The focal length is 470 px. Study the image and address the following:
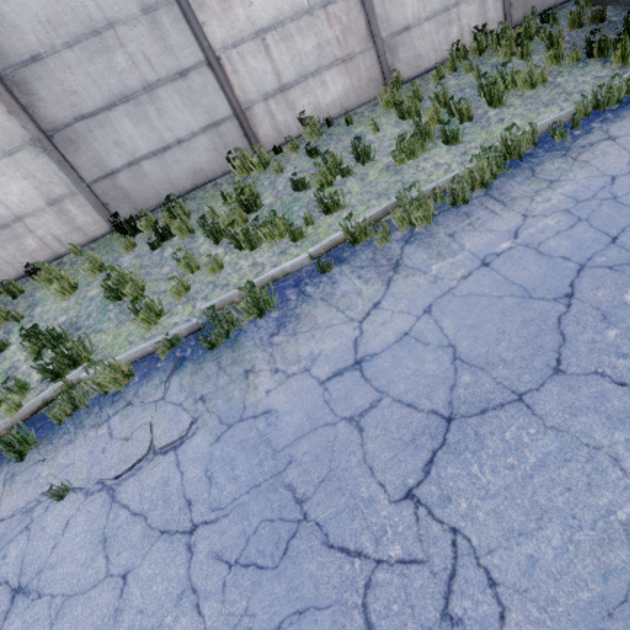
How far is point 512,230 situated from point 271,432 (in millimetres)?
3382

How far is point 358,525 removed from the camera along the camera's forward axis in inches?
143

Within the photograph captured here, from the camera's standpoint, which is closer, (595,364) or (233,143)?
(595,364)

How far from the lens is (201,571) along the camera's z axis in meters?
3.92

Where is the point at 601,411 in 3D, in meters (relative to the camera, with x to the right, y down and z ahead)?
(2.21, 0.73, 3.41)

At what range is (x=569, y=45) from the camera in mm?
7503

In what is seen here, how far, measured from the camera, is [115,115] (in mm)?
7703

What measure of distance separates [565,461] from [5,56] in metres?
8.56

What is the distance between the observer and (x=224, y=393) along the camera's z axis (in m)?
5.08

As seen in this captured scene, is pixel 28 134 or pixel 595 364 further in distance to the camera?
pixel 28 134

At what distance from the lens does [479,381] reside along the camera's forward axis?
13.1 feet

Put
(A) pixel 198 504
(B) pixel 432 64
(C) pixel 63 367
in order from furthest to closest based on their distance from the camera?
(B) pixel 432 64 → (C) pixel 63 367 → (A) pixel 198 504

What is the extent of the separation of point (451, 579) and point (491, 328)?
212 centimetres

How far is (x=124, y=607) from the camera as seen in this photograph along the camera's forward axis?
13.1ft

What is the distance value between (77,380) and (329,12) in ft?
22.8

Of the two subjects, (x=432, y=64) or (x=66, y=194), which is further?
(x=432, y=64)

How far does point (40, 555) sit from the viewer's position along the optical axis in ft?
15.3

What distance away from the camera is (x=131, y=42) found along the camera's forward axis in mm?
7162

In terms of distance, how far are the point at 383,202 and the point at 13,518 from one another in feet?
17.5

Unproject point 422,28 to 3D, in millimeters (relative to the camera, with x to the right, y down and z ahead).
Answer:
(2076, -5515, 8289)

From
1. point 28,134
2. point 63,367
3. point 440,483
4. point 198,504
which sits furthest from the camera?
point 28,134

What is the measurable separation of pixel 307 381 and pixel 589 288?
2.87m

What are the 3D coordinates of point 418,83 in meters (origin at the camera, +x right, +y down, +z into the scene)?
(2.06, -4.59, 8.65)
